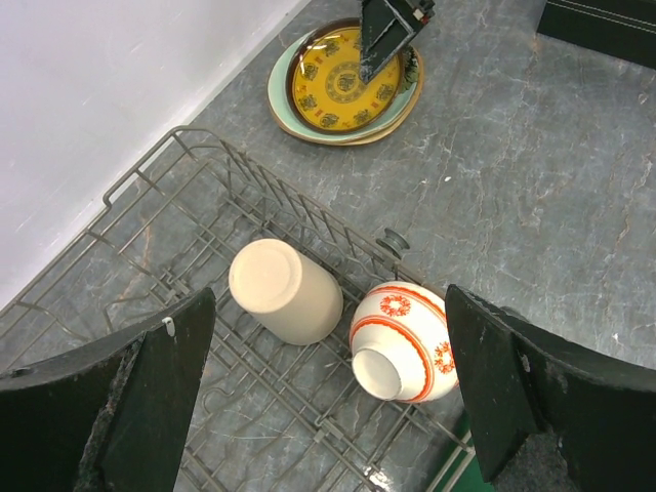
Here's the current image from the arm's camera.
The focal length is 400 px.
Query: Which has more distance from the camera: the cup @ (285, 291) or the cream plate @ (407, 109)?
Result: Looks like the cream plate.
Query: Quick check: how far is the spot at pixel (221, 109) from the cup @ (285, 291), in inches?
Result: Roughly 14.8 inches.
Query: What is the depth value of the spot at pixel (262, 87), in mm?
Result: Roughly 576 millimetres from the viewpoint.
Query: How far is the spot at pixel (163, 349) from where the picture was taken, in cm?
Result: Roughly 10.6 centimetres from the viewpoint.
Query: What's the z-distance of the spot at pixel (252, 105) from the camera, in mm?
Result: It's 567 millimetres away.
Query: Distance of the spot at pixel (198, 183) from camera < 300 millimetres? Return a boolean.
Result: false
